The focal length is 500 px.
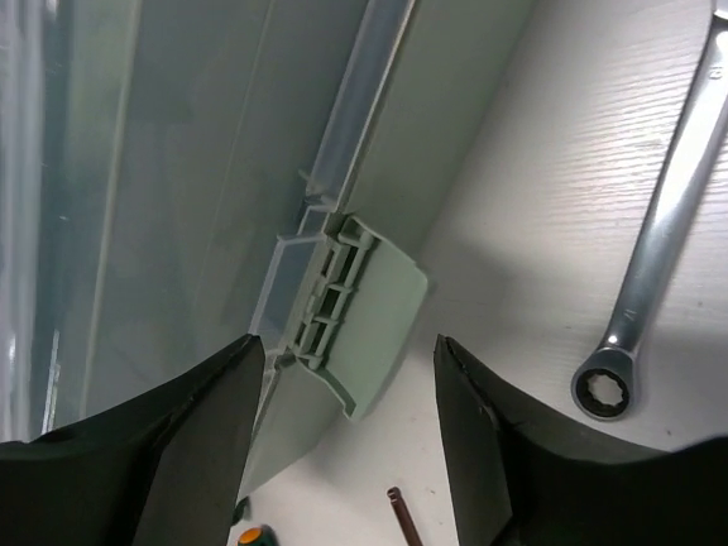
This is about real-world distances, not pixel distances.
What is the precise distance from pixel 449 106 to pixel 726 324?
0.535 ft

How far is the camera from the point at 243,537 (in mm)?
480

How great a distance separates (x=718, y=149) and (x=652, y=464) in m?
0.228

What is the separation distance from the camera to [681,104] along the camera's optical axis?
0.221 meters

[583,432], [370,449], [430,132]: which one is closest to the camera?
[583,432]

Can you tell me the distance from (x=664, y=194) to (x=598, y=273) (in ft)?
0.158

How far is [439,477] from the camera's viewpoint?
337 mm

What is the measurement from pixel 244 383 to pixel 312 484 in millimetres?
343

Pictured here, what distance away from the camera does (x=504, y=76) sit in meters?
0.273

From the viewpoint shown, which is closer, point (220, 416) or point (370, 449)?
point (220, 416)

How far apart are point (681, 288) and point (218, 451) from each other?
0.727 ft

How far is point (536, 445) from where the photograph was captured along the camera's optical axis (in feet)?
0.224

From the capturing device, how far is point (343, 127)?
211mm

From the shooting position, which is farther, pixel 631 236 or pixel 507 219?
pixel 507 219

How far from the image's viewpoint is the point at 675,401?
0.235m

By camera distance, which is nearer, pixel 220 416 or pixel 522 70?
pixel 220 416

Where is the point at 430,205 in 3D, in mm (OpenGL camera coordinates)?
(39, 40, -292)

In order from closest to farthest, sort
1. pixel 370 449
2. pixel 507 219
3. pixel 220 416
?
1. pixel 220 416
2. pixel 507 219
3. pixel 370 449

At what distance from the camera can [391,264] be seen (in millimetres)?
222

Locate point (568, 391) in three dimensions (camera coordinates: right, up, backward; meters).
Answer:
(0.113, -0.066, -0.270)

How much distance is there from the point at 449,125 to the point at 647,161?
9.6 cm

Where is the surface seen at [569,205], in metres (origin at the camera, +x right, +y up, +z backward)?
(0.108, 0.035, -0.259)

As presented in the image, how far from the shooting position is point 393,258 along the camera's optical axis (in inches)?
8.71
